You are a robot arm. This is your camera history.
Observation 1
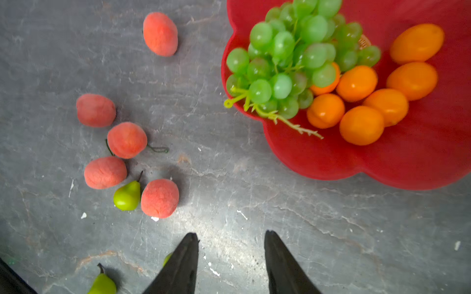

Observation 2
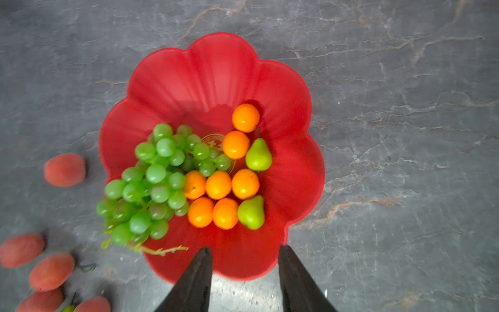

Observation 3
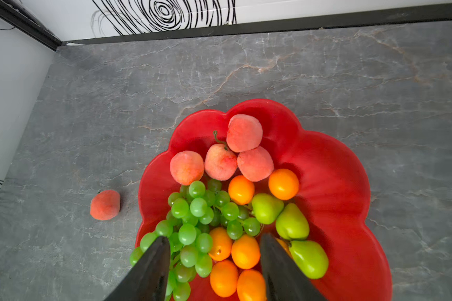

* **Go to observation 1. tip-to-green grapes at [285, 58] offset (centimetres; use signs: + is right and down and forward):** (4.7, -8.7, 8.6)
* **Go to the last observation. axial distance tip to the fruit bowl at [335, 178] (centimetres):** 7.2
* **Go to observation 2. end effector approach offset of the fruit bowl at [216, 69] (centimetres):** 17.1
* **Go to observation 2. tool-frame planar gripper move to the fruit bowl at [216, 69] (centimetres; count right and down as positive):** (-3.1, -7.8)
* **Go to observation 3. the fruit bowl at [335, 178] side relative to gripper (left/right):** right
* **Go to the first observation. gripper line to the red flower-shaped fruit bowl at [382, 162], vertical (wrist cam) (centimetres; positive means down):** -1.4
